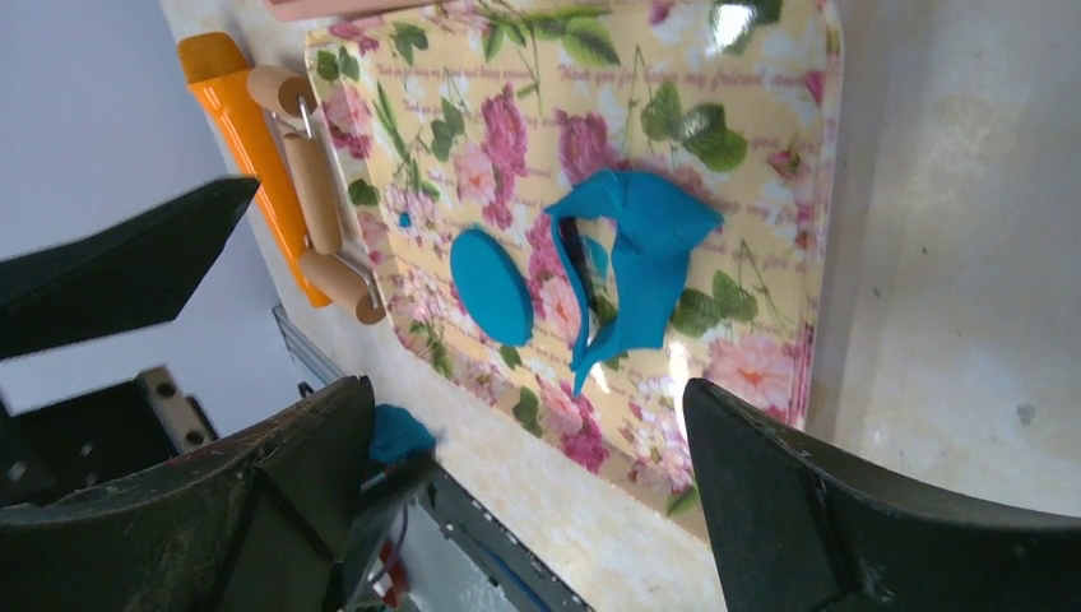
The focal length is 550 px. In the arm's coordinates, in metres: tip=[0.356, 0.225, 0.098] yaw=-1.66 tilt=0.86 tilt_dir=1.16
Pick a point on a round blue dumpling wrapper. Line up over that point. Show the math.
Round blue dumpling wrapper: at (486, 274)
Spot straight below the gripper: (672, 294)
Offset right in the picture ≈ -0.110 m
Offset up in the picture ≈ -0.046 m (measured parallel to the ground, though from here the point appears above the landing spot)
Picture right, in the arm's axes = (cos(yaw), sin(yaw)) = (cos(-1.66), sin(-1.66)) = (-0.089, -0.996)
Picture up, in the arm's axes = (-sin(yaw), cos(yaw)) = (0.996, -0.089)
Move = offset right × picture right + offset up × picture up = -0.110 × (-0.089, -0.996) + (-0.046) × (0.996, -0.089) = (-0.036, 0.114) m
Target = tip + move = (0.356, 0.225) + (-0.036, 0.114) = (0.320, 0.339) m
Distance to move = √((-0.036)² + 0.114²) = 0.120 m
Lined up before the move (within 0.02 m)? 0.120 ≥ 0.02, so no
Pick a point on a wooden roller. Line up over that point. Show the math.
Wooden roller: at (328, 273)
Spot straight below the gripper: (672, 294)
Offset right in the picture ≈ -0.306 m
Offset up in the picture ≈ -0.131 m (measured parallel to the ground, though from here the point appears above the landing spot)
Picture right, in the arm's axes = (cos(yaw), sin(yaw)) = (cos(-1.66), sin(-1.66)) = (-0.089, -0.996)
Picture up, in the arm's axes = (-sin(yaw), cos(yaw)) = (0.996, -0.089)
Move = offset right × picture right + offset up × picture up = -0.306 × (-0.089, -0.996) + (-0.131) × (0.996, -0.089) = (-0.103, 0.316) m
Target = tip + move = (0.356, 0.225) + (-0.103, 0.316) = (0.253, 0.541) m
Distance to move = √((-0.103)² + 0.316²) = 0.332 m
Lined up before the move (within 0.02 m)? 0.332 ≥ 0.02, so no
